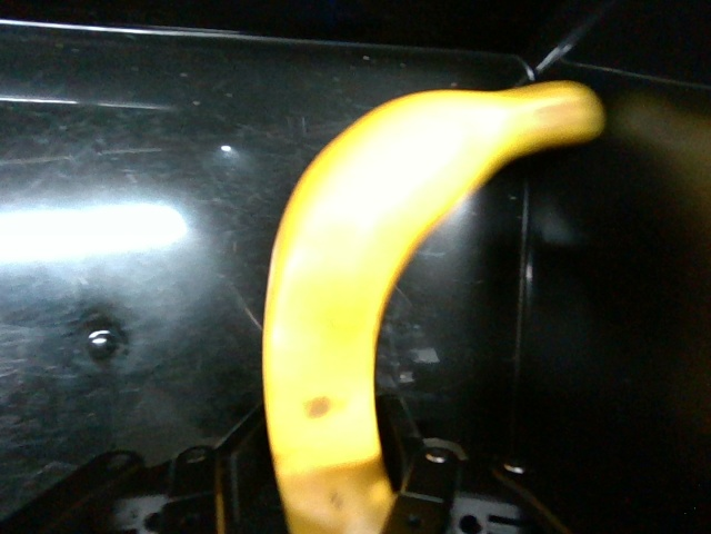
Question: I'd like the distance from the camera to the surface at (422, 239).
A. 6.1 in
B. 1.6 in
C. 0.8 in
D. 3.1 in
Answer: A

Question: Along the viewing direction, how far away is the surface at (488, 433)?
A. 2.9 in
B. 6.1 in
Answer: B

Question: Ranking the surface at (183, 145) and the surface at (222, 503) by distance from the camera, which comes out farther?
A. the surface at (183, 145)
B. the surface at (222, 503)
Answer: A

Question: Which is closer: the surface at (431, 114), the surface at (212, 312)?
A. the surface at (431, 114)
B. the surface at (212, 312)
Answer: A

